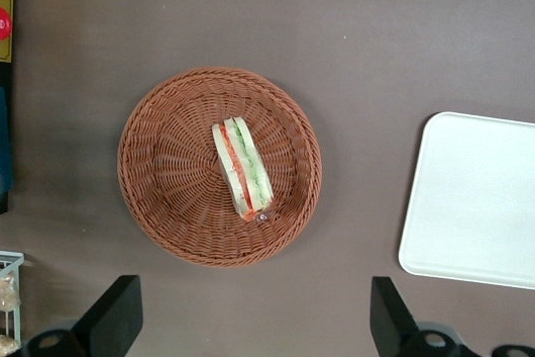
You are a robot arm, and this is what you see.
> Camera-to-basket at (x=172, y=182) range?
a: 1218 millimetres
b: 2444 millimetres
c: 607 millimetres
c
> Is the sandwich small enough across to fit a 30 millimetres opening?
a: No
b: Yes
a
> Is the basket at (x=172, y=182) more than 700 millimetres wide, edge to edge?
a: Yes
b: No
b
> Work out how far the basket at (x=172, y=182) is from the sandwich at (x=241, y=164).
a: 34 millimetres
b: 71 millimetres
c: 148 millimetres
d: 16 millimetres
c
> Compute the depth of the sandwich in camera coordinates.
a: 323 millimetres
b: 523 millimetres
b
